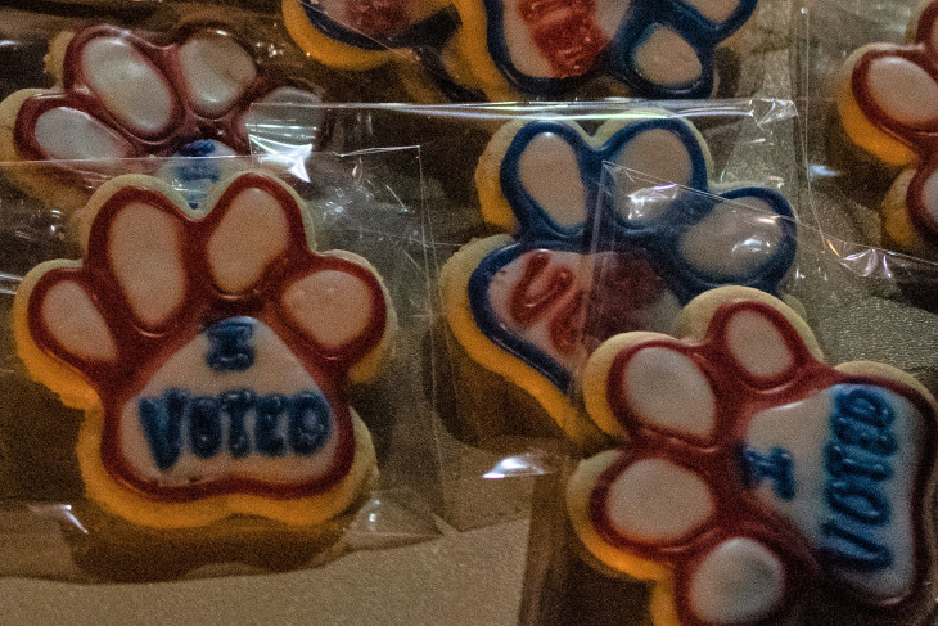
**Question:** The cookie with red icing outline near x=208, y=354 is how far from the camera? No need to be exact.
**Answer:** 271 millimetres

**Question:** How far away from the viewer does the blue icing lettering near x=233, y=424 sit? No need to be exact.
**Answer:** 268 millimetres

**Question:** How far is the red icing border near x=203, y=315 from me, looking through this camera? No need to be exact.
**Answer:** 275 millimetres

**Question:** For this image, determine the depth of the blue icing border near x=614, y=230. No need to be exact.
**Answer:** 294 millimetres

